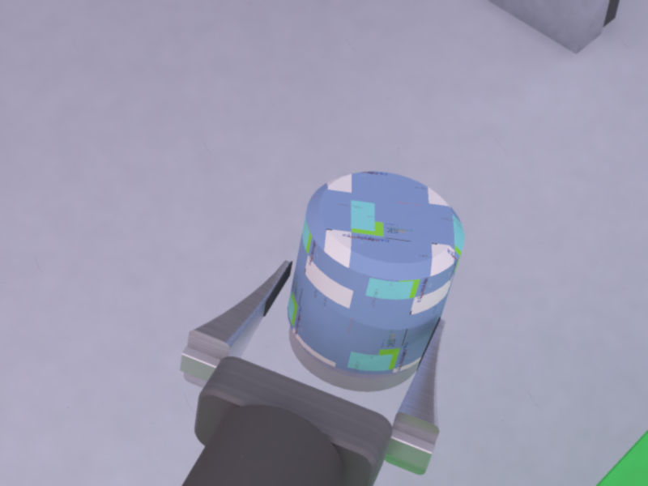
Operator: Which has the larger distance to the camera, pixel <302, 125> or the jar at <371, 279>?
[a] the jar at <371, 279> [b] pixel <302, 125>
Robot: b
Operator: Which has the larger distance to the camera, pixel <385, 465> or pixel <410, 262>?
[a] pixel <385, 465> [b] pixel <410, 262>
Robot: a
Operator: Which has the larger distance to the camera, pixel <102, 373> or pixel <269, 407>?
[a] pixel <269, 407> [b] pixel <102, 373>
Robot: b
